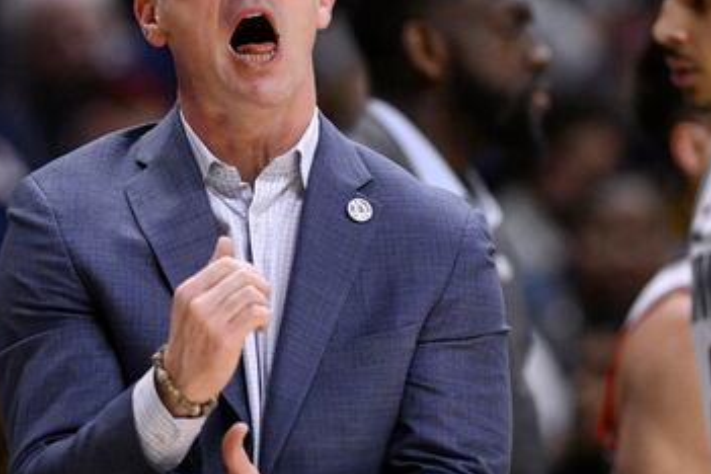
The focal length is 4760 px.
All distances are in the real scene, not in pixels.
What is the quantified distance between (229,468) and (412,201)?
95 centimetres

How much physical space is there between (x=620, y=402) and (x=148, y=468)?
14.7 ft

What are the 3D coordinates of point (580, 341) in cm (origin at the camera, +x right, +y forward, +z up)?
(91, 1928, -42)

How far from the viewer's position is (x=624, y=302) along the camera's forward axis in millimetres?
18874

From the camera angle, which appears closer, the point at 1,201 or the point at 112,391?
the point at 112,391

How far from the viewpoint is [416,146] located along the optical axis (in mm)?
11104

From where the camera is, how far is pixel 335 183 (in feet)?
25.2

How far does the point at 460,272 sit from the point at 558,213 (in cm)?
1383

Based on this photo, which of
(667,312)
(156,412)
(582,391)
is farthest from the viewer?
(582,391)

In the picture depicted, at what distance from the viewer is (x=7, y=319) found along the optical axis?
7455 mm

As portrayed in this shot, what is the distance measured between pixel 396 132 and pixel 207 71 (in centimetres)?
357

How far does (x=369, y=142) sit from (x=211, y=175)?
10.2 feet

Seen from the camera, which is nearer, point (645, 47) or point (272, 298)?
point (272, 298)

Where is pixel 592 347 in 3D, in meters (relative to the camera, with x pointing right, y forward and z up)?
(0.87, 17.53, -0.41)

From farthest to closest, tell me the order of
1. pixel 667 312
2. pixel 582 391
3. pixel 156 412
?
1. pixel 582 391
2. pixel 667 312
3. pixel 156 412

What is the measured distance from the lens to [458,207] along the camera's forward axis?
25.5 feet

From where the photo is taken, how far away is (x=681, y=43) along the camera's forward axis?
31.7 ft

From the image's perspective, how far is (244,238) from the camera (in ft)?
25.2

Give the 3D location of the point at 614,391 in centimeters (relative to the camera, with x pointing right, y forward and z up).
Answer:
(63, 1150, -37)

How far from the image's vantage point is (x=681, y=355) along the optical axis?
11.1 meters

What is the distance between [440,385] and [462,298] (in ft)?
0.60

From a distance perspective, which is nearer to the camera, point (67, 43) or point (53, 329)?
point (53, 329)

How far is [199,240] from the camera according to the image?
7.52m
